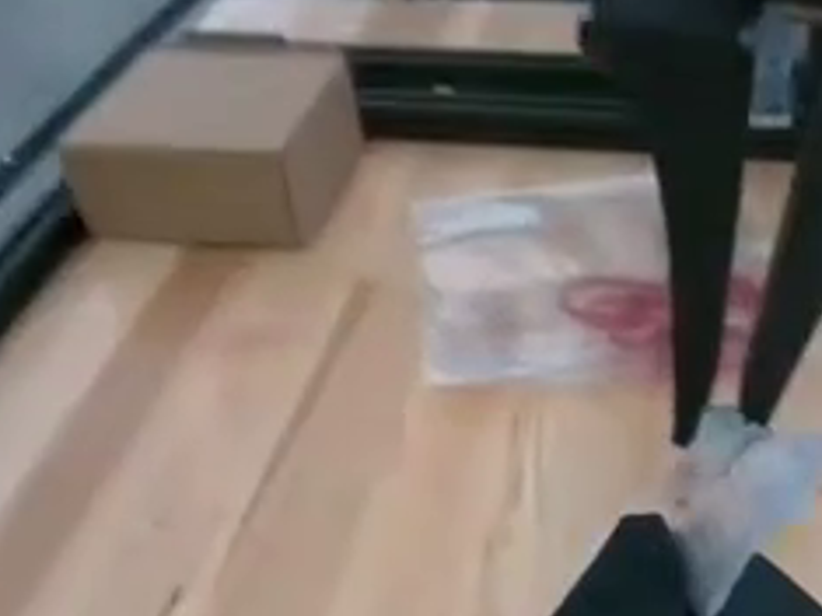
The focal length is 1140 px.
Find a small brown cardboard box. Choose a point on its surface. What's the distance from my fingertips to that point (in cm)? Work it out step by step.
Where the fingertips would meet: pixel (677, 580), depth ≈ 11.0 cm
Small brown cardboard box: pixel (208, 155), depth ≈ 50.3 cm
Ahead = object depth − fingertip depth = 50.3 − 11.0 = 39.3 cm
Right of the fingertips ≈ -17.2 cm
Down from the fingertips ≈ -11.9 cm
Distance = √(ahead² + right² + down²) = √(39.3² + (-17.2)² + (-11.9)²) = 44.5 cm
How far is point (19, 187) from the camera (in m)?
2.097
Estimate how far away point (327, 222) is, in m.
0.545
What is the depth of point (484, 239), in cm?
52.4
